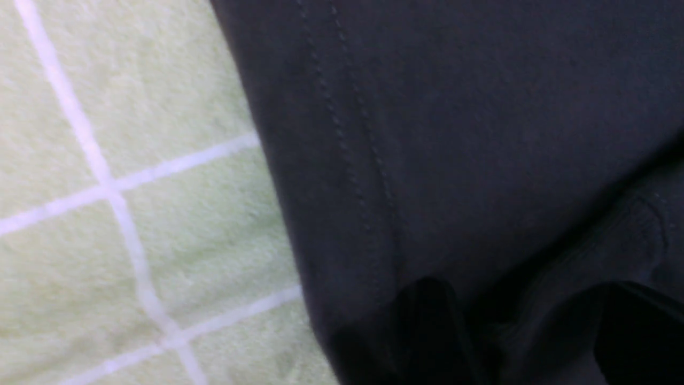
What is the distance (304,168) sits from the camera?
101mm

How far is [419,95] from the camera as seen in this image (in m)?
0.107

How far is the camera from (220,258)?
0.331 feet

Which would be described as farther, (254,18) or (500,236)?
(500,236)

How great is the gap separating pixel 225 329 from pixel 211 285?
11 mm

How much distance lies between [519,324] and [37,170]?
104 millimetres

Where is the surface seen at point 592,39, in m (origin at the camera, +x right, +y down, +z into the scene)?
(0.059, -0.038, 0.115)

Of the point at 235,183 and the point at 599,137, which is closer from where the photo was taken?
the point at 235,183

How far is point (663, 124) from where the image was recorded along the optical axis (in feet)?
0.403

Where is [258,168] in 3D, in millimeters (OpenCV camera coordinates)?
(-18, -6, 99)

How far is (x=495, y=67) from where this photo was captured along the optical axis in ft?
0.361

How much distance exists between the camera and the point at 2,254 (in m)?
0.087

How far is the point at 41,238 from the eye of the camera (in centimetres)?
8.9

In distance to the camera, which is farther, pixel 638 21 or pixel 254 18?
pixel 638 21

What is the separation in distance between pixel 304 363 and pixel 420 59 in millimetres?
75

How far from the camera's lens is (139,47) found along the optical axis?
87 millimetres

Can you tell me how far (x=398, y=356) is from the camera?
4.50 inches

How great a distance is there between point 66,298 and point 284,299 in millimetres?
43

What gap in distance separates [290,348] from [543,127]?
0.258ft

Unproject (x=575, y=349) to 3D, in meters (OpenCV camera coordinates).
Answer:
(0.058, 0.038, 0.121)

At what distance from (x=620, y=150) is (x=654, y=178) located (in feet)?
0.041
